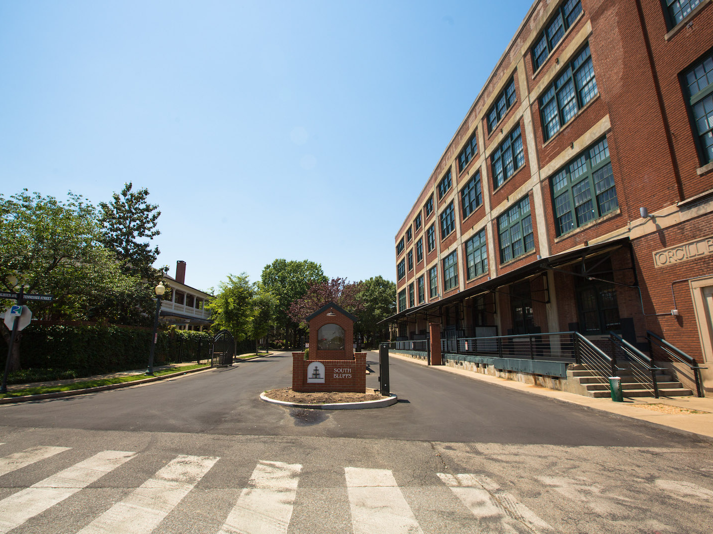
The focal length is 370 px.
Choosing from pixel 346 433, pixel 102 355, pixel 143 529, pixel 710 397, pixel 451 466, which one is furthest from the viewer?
pixel 102 355

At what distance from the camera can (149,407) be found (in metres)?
9.36

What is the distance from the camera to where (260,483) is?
4.44 metres

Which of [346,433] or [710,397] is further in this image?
[710,397]

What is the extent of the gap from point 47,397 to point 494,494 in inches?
516

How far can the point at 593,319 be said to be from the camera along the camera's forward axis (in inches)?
640

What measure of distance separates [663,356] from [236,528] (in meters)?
14.1

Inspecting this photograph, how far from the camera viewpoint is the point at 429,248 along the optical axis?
128ft

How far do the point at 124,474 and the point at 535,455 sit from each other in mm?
5752

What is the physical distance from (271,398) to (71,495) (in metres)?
6.38

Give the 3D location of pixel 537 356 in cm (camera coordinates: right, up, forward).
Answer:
(752, -375, 1592)

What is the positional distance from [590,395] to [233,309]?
102 feet

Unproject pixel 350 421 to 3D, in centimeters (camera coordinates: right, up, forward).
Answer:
(-14, -330, 800)

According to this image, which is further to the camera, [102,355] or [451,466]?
[102,355]

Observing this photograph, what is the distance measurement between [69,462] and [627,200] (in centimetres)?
1733

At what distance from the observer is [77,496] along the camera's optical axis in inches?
156

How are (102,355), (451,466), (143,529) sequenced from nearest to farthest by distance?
(143,529) < (451,466) < (102,355)

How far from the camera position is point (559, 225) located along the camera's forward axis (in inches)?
729

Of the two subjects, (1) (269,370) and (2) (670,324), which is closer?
(2) (670,324)

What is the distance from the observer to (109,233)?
32.9 m

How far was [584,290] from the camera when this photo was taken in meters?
16.8

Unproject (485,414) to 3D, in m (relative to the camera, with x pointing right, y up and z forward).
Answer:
(2.98, -3.44, 8.83)

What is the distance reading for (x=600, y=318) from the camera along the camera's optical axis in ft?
51.3
